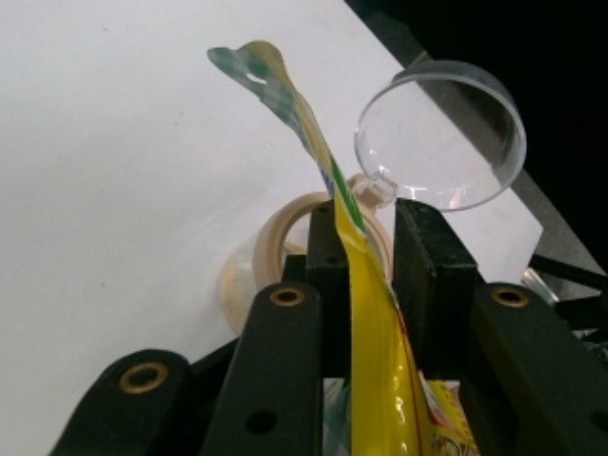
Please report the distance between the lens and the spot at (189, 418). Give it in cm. The spot at (189, 418) sits about 6.2 cm away.
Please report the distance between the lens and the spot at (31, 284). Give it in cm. The spot at (31, 284) sits about 23.6 cm away.
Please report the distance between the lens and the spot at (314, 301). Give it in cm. The spot at (314, 301) sits about 7.4 cm away.
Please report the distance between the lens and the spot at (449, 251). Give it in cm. The spot at (449, 251) sits about 8.0 cm away.
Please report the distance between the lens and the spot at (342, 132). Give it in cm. The spot at (342, 132) sits about 36.4 cm away.
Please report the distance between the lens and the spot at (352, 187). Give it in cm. The spot at (352, 187) sits about 24.2 cm away.
